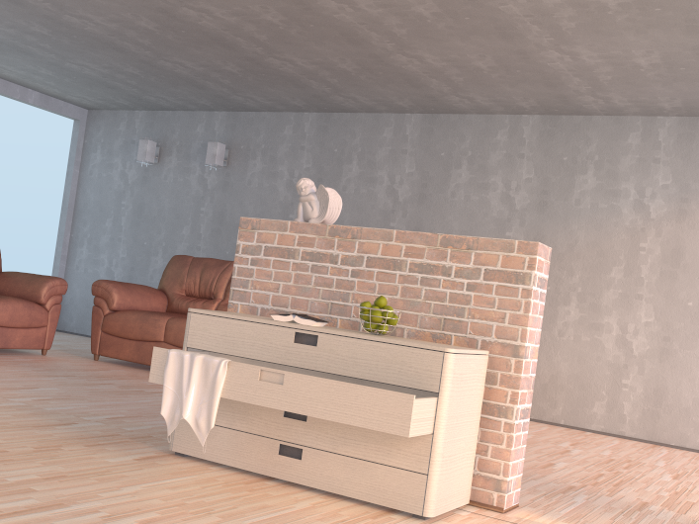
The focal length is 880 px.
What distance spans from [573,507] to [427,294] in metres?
1.10

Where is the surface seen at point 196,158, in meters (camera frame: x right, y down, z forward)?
(-1.56, -1.05, 8.85)

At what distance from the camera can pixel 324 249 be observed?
3869mm

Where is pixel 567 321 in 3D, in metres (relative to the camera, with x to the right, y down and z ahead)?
(1.71, 0.47, 7.00)

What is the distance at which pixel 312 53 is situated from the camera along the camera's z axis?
632 centimetres

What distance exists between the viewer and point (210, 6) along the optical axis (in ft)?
18.2

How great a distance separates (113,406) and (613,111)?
174 inches

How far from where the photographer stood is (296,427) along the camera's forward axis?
131 inches

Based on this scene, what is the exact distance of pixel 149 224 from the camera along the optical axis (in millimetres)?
9037

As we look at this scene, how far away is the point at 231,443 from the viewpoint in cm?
344

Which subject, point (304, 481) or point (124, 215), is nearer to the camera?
point (304, 481)

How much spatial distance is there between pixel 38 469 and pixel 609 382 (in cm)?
490

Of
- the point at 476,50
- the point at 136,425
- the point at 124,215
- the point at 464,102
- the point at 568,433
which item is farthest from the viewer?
the point at 124,215

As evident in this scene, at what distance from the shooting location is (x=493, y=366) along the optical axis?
137 inches

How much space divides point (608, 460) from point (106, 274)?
5.79 meters

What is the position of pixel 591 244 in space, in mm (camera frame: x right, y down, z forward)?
(1894, -134, 6980)

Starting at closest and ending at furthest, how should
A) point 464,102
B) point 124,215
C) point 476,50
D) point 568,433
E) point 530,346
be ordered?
point 530,346 → point 476,50 → point 568,433 → point 464,102 → point 124,215

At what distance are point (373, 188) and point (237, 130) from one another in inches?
64.8

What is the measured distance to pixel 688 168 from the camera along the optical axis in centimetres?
672

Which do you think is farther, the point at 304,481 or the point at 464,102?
the point at 464,102

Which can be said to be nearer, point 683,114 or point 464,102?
point 683,114

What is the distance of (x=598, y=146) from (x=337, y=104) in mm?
2261

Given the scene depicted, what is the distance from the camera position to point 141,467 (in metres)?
3.27
